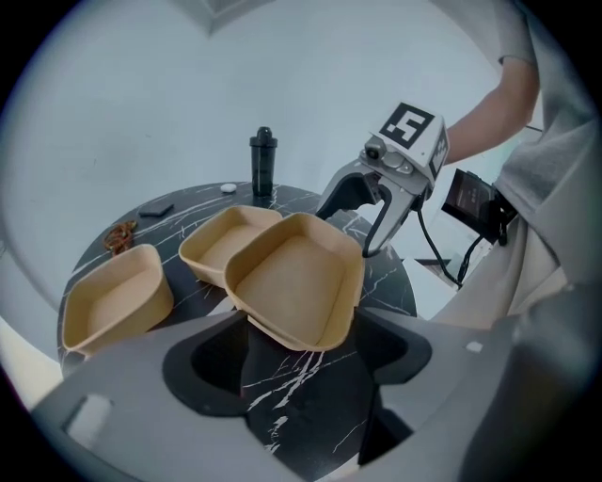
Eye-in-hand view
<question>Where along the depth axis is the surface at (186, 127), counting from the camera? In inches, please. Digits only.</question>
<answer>19.6</answer>
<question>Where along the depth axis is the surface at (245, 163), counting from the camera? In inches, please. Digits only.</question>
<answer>27.0</answer>
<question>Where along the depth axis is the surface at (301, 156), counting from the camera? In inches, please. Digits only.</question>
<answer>29.6</answer>
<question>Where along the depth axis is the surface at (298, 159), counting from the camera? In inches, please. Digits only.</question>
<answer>29.9</answer>
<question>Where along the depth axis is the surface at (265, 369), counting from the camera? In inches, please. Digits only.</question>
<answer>4.2</answer>
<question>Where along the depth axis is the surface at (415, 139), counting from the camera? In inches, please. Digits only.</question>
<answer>4.2</answer>
